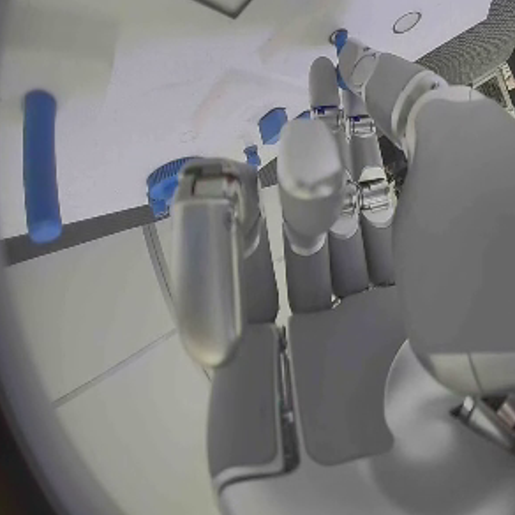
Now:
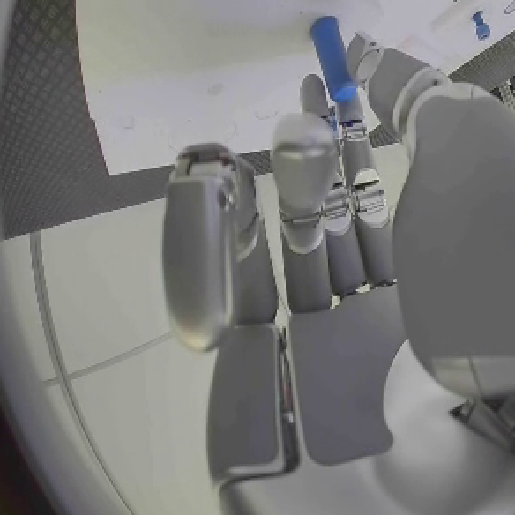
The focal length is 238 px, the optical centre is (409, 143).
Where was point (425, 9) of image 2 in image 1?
[229, 34]
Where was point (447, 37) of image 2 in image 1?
[299, 72]
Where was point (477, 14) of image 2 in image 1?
[337, 36]
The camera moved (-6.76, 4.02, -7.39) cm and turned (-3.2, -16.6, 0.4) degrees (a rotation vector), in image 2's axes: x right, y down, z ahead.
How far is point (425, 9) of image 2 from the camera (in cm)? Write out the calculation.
Same point in image 1: (229, 34)
Lens distortion: too large to triangulate
Estimated depth ≈ 17.7 cm
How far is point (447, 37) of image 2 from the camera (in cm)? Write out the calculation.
Same point in image 1: (299, 72)
Lens distortion: too large to triangulate
Estimated depth ≈ 23.3 cm
